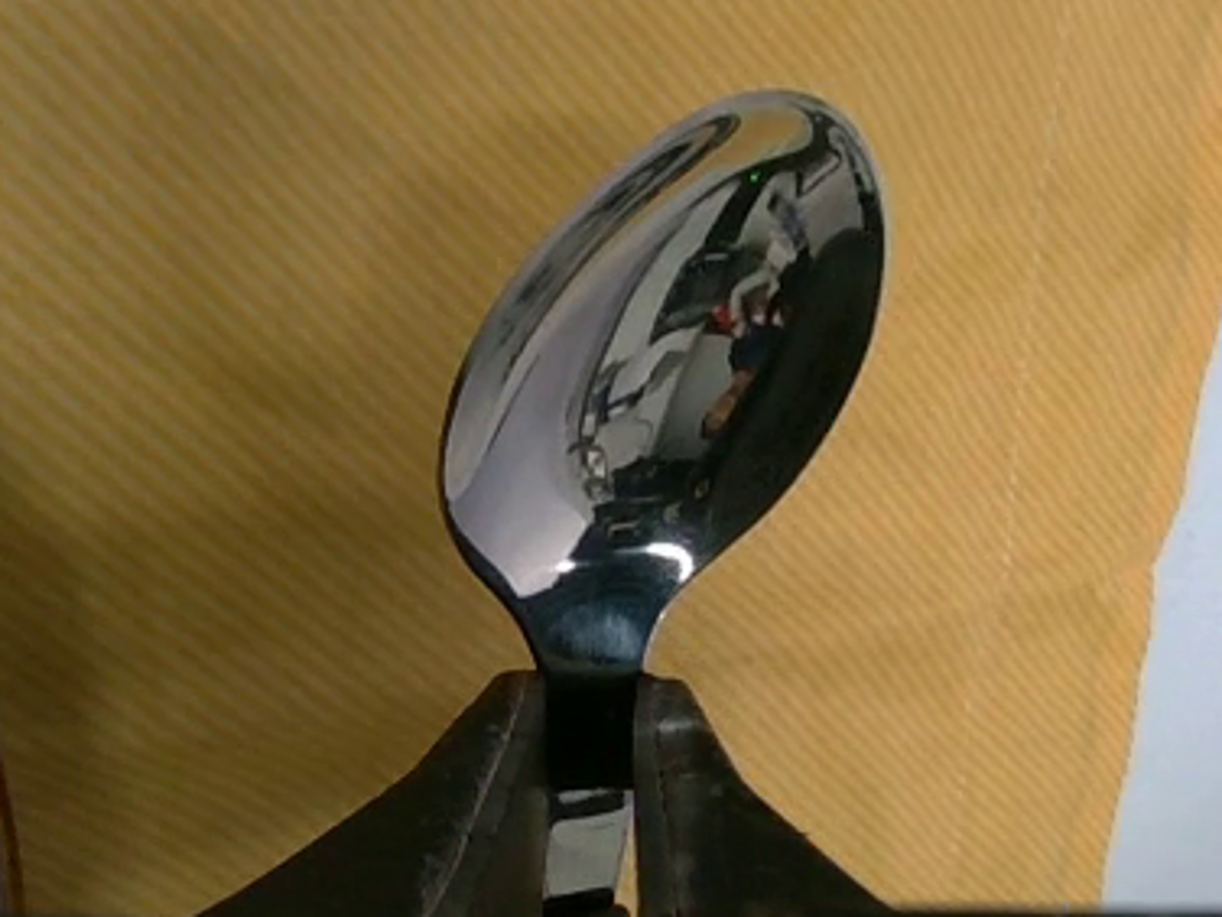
| viewer distance to the spoon at (658,375) | 114 millimeters |
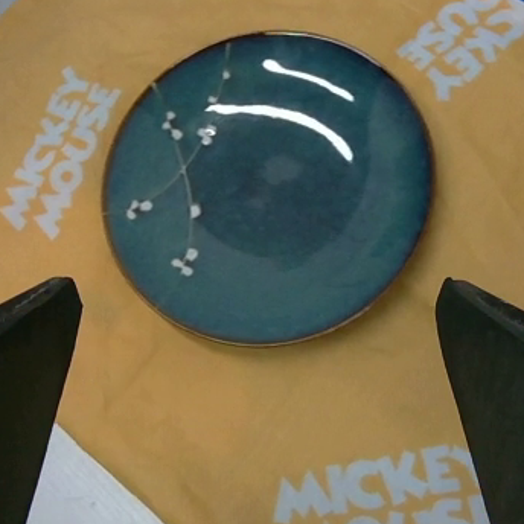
| viewer distance to the plate | 396 millimeters |
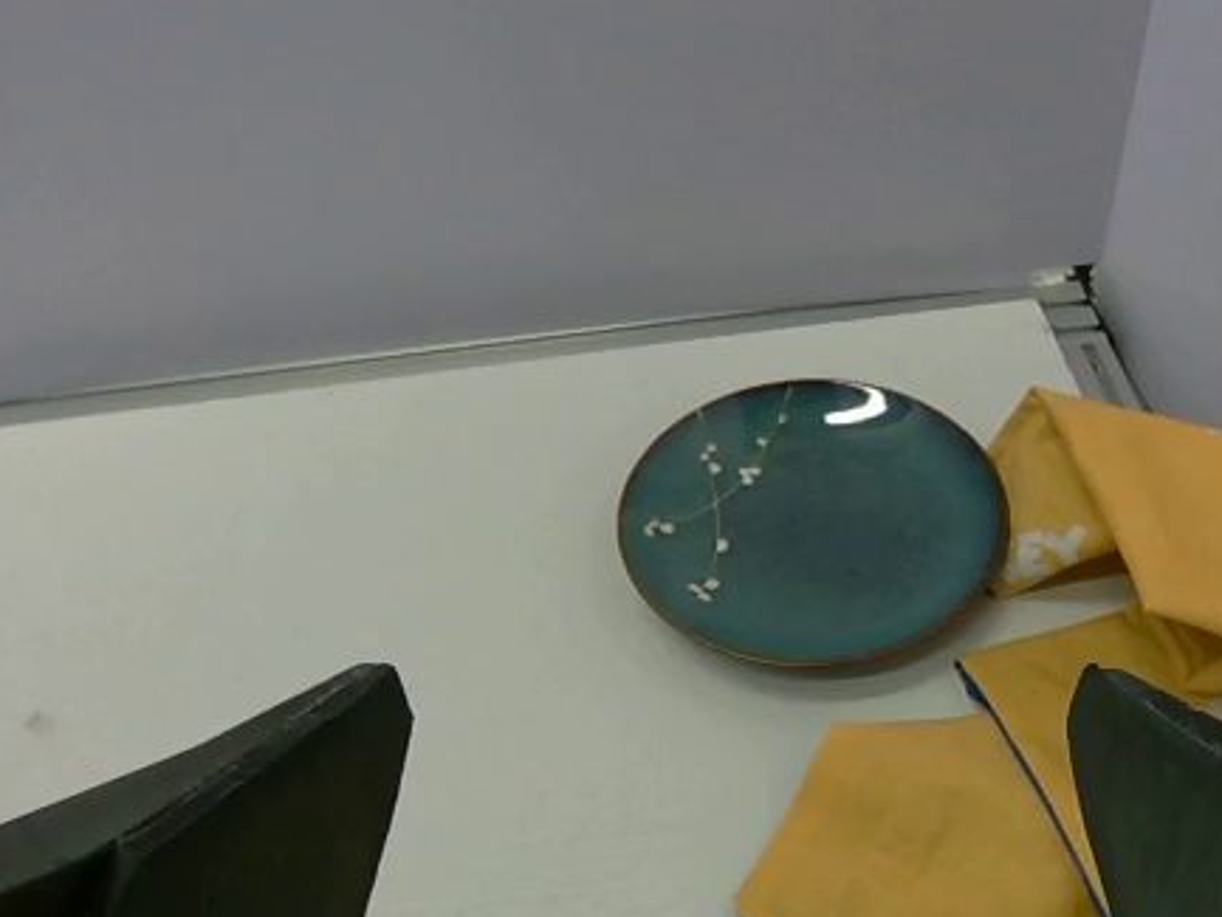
| viewer distance to the cloth | 486 millimeters |
